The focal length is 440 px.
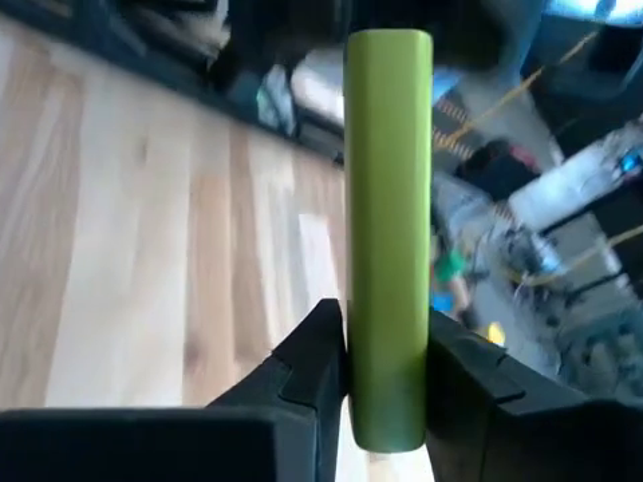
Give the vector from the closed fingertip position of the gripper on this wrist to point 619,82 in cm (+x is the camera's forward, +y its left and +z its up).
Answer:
(5.2, -9.9, 7.9)

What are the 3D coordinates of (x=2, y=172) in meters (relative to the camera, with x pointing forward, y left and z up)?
(0.320, 0.231, 0.050)

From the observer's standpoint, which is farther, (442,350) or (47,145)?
(47,145)

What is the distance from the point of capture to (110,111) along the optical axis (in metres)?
0.41

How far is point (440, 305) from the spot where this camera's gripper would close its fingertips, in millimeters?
464

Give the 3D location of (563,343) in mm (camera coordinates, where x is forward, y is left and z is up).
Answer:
(2927, -1664, -706)

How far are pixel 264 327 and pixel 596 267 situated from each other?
10.422 feet

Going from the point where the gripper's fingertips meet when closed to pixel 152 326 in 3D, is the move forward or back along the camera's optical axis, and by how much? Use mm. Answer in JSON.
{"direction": "forward", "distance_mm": 225}

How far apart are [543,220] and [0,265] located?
3630 mm

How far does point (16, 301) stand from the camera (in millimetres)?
285

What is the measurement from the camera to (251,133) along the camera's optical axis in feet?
1.72

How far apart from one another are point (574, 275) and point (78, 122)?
332.3cm

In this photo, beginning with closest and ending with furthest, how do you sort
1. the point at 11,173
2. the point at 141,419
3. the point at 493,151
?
the point at 141,419 < the point at 11,173 < the point at 493,151

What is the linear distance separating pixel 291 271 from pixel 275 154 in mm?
159

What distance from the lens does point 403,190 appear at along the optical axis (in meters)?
0.08

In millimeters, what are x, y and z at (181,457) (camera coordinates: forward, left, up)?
(37, 12, -18)

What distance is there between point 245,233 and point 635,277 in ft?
10.04

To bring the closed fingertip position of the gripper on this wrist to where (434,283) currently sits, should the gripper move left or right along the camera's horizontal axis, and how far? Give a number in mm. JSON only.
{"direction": "right", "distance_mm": 133}

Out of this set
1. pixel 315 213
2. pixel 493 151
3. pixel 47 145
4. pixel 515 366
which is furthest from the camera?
pixel 493 151

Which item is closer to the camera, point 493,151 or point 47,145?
point 47,145

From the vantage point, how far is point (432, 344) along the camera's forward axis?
0.08 m

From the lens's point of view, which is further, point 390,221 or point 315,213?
point 315,213

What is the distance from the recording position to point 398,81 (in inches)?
2.93

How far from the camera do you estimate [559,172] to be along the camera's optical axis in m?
3.37

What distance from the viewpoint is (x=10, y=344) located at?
27.2 cm

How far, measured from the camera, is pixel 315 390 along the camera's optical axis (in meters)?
0.07

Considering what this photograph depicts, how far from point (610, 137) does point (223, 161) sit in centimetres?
350.9
